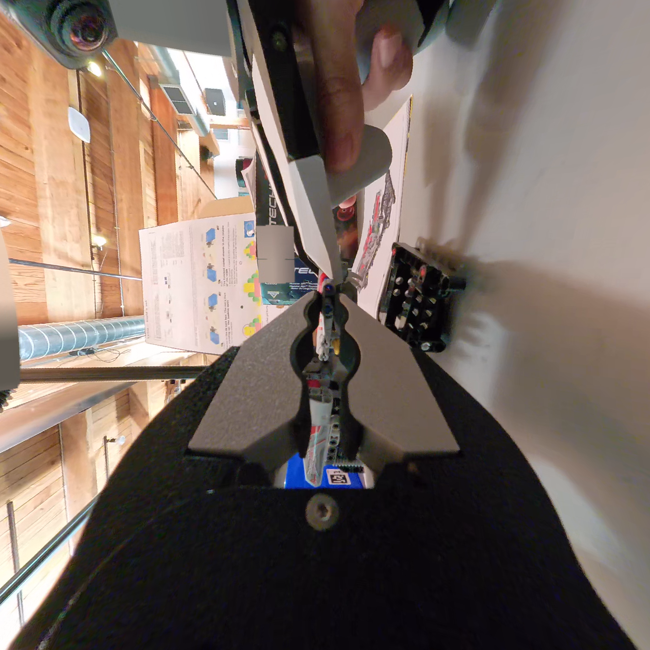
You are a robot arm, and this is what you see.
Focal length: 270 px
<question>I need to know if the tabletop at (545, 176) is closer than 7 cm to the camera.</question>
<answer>no</answer>
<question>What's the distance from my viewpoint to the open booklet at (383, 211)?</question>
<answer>26.2 cm</answer>
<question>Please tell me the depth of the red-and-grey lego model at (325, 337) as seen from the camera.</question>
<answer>14.7 cm</answer>
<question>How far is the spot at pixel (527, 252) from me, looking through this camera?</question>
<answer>9.9 cm</answer>
